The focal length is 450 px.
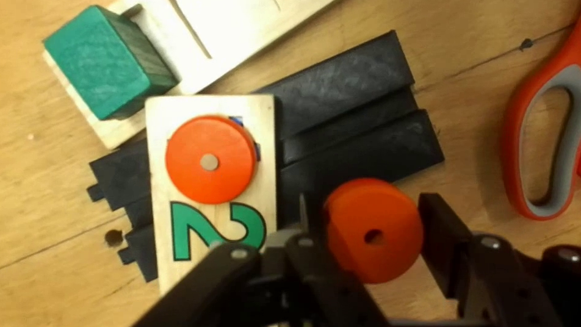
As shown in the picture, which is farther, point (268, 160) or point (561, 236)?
point (561, 236)

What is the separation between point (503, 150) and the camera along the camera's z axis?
213mm

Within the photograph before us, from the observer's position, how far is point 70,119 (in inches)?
8.71

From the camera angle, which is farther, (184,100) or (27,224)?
(27,224)

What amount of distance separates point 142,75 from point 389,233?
0.367 feet

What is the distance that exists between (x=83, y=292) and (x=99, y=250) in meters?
0.025

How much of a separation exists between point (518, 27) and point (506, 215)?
0.091 meters

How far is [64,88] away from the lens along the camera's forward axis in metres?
0.219

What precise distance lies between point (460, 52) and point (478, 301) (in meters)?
0.141

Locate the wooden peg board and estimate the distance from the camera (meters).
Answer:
[160, 185], 0.192 meters

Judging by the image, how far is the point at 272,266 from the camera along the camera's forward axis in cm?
12.2

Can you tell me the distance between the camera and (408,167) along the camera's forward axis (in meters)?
0.205

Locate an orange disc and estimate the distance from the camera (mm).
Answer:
[381,216], 158 mm

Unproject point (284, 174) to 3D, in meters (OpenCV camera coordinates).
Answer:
(-0.003, 0.005, 0.207)

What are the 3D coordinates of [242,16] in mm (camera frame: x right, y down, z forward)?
(-23, -69, 211)

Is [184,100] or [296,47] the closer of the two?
[184,100]

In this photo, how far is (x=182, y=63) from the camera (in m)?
0.210

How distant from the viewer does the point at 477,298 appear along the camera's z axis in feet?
0.357

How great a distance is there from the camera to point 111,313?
23.4cm
